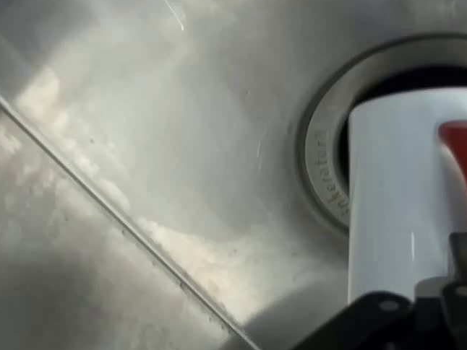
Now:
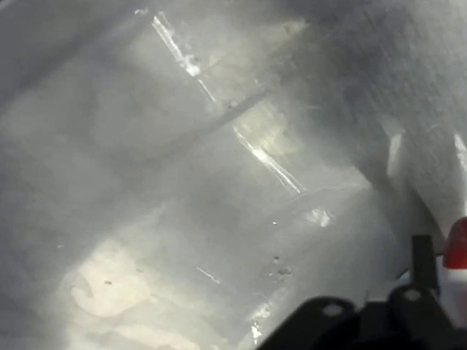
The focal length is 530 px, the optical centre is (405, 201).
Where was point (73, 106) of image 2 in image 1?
out of view
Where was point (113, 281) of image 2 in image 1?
out of view
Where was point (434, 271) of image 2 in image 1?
on the gripper
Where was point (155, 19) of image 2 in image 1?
out of view
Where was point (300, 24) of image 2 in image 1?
out of view
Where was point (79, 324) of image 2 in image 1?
out of view
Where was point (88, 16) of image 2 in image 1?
out of view
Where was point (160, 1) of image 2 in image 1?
out of view
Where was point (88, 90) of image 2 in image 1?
out of view
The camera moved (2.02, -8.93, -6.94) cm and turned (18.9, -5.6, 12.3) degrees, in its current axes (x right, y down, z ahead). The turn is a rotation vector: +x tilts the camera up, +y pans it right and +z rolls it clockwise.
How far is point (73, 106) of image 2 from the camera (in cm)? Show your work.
In image 1: out of view, so can't triangulate
Depth ≈ 19.4 cm
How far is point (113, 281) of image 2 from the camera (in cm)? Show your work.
In image 1: out of view, so can't triangulate
Depth ≈ 22.5 cm
